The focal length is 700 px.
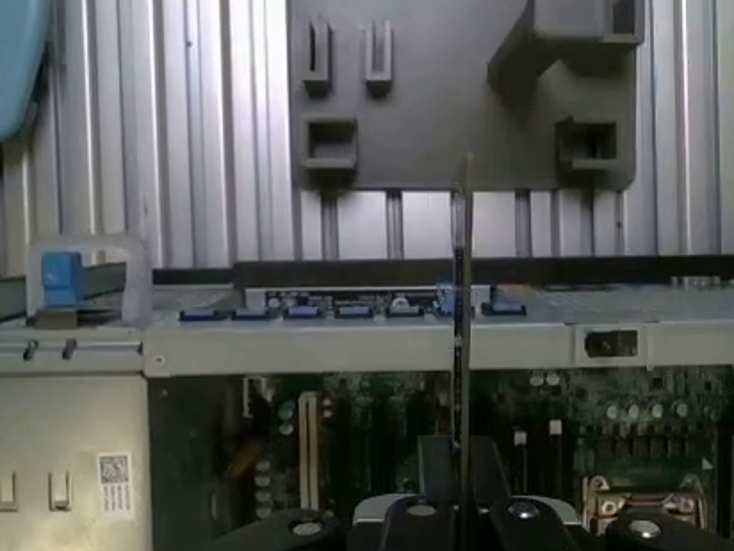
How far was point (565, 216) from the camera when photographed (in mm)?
422

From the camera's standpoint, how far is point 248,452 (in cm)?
35.0

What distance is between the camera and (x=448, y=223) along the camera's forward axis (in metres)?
0.426

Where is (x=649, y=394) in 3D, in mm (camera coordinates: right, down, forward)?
(167, 71, 410)

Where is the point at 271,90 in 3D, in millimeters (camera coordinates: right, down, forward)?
(-57, -112, 421)

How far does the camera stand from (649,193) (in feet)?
1.383

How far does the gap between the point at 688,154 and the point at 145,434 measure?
1.133 feet

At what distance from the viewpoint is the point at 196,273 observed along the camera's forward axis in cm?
42.3

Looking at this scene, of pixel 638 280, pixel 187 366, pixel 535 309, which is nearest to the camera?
pixel 187 366

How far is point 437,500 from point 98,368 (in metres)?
0.181

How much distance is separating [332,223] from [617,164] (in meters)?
0.170

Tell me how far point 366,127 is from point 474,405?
17.7 cm

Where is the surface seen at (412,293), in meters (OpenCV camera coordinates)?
(0.027, 0.010, 0.411)

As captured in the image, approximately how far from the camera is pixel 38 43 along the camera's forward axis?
15.24 inches

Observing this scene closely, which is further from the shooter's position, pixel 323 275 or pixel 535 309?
pixel 323 275

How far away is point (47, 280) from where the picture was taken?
0.265 meters

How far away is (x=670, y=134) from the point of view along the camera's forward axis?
0.418 m

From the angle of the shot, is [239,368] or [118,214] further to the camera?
[118,214]

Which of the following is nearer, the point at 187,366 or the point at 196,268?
the point at 187,366

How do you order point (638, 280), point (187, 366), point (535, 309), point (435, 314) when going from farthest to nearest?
point (638, 280), point (535, 309), point (435, 314), point (187, 366)

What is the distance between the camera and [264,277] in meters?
0.415

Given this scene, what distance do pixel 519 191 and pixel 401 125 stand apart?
0.082m

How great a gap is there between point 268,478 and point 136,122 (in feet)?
0.736
